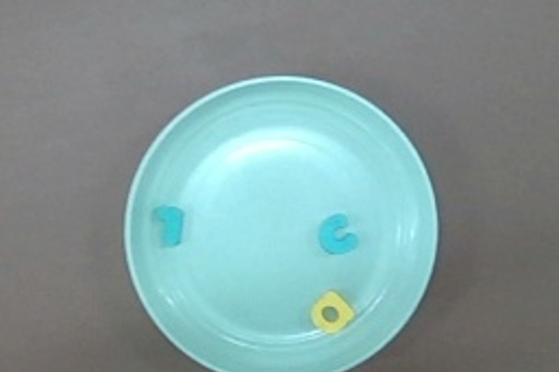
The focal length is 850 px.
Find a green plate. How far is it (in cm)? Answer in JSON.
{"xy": [283, 229], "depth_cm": 55.5}
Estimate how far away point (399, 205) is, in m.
0.540
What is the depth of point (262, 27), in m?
0.543
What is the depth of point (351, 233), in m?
0.550
